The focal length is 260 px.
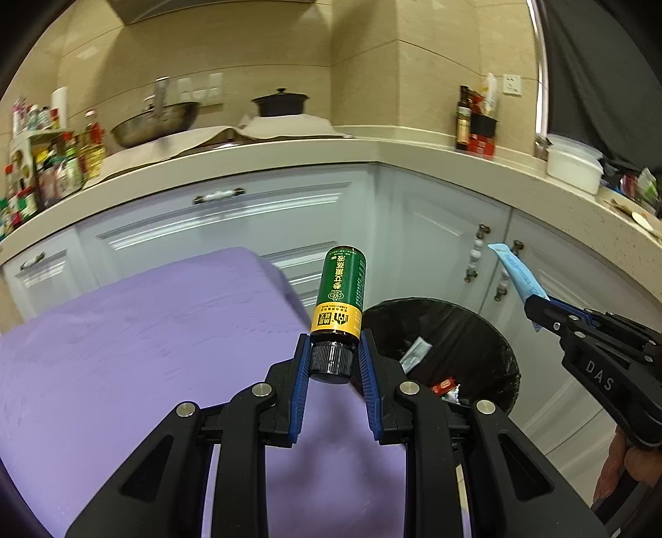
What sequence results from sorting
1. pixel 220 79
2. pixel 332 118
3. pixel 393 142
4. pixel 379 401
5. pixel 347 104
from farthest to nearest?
pixel 332 118
pixel 347 104
pixel 220 79
pixel 393 142
pixel 379 401

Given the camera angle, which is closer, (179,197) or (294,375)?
(294,375)

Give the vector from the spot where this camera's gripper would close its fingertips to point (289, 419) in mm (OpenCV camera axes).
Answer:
(-13, 7, -64)

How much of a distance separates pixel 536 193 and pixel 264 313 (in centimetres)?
41.1

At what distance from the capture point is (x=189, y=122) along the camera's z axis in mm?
581

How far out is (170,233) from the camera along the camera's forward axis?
49.4cm

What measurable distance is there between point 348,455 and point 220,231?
545 mm

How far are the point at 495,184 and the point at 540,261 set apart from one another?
5.78 inches

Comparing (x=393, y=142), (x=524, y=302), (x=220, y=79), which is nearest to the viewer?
(x=524, y=302)

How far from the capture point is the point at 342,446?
16.2 cm

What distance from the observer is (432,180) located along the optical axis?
0.49 meters

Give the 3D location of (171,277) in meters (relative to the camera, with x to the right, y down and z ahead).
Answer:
(-0.264, -0.001, 0.348)

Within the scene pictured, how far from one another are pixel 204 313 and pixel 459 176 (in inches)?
18.38

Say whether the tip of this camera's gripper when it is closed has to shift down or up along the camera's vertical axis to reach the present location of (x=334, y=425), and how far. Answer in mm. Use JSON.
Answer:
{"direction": "down", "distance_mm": 82}

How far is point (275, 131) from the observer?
0.56 meters

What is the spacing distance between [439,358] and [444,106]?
83.0 centimetres

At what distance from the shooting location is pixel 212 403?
0.595 feet

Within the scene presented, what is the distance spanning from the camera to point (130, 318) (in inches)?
10.37

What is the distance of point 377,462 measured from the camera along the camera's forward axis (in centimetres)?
15.0

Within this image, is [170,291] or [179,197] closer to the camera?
[170,291]

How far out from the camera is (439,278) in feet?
1.81

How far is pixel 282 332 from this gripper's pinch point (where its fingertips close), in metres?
0.15

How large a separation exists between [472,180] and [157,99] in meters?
0.70

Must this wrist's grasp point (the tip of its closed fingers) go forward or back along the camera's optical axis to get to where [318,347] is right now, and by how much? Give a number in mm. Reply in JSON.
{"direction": "back", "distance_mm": 20}

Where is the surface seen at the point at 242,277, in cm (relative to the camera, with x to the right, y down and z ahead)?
(-13.5, -0.1, 35.3)

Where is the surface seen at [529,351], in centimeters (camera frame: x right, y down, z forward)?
(35.9, 13.6, 35.4)

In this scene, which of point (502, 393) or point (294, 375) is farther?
point (502, 393)
